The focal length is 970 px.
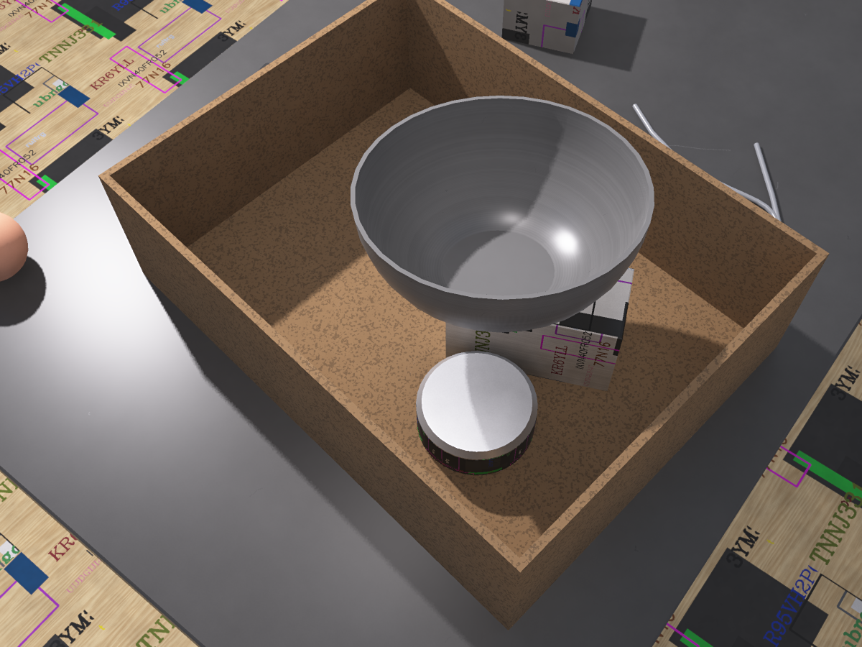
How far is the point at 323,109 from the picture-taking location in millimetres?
808

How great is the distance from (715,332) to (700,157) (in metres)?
0.181

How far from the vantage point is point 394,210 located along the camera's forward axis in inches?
26.37

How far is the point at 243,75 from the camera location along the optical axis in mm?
897

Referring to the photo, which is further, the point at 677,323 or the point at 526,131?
the point at 677,323

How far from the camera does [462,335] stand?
2.284 feet

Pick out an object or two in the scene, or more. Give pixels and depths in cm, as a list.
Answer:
- can (476, 413): 66.6 cm

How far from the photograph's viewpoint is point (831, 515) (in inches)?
62.24

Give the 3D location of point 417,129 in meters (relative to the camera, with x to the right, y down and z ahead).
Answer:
(-0.009, -0.135, 0.670)

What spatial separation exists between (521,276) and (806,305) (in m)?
0.248

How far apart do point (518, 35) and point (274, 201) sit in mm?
289

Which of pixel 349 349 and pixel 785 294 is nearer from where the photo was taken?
pixel 785 294

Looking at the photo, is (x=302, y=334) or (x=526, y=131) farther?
(x=302, y=334)

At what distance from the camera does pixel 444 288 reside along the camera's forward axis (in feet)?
1.828

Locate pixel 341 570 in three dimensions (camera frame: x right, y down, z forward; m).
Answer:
(-0.060, 0.165, 0.647)

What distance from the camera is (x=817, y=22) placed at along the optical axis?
3.034ft

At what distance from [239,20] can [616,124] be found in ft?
5.683

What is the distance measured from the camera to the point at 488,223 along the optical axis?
2.287 ft
